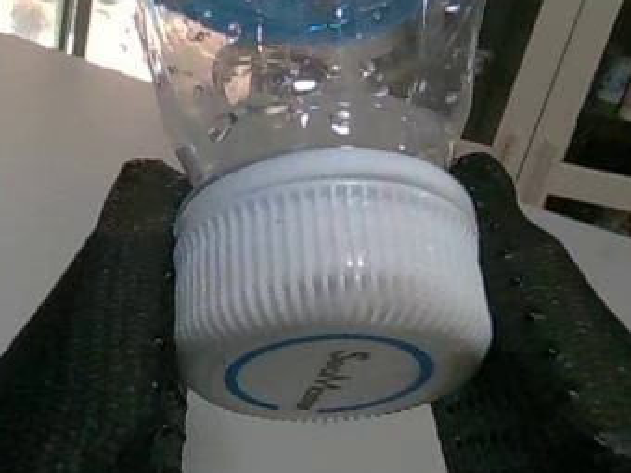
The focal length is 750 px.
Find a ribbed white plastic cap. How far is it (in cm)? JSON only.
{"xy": [333, 301], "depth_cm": 6.2}
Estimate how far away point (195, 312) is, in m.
0.07
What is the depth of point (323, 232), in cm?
6.5
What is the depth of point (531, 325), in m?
0.07
